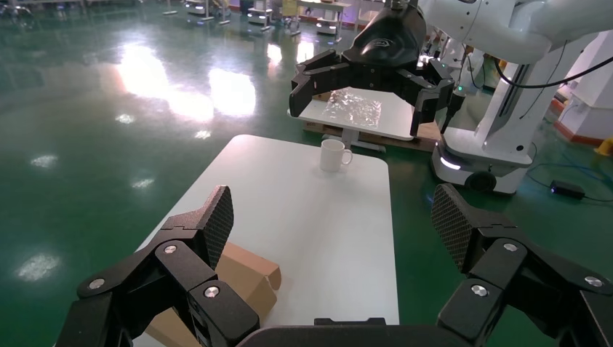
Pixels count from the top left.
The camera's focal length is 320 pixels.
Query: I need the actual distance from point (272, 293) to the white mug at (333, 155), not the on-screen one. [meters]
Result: 0.552m.
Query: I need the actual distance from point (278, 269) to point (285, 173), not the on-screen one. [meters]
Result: 0.463m.
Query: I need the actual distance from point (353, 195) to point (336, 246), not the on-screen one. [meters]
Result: 0.231m.
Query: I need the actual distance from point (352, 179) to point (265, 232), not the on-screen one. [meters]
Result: 0.377m.
